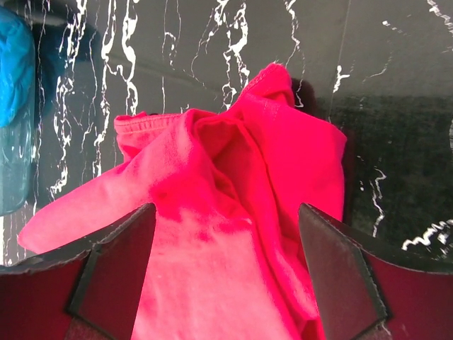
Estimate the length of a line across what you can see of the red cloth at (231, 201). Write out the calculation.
Real size ≈ 17.8 cm
Opposite edges: (55, 201), (342, 201)
Size in pixels = 342 - 55 = 287 px
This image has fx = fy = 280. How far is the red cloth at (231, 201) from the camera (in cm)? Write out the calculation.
Depth = focal length × real size / size in pixels = 280 × 17.8 / 287 = 17.4 cm
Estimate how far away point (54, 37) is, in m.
0.379
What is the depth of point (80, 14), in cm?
33.6
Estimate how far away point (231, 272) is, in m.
0.165
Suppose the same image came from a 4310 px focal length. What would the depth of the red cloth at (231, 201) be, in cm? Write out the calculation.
Depth = focal length × real size / size in pixels = 4310 × 17.8 / 287 = 267.3 cm
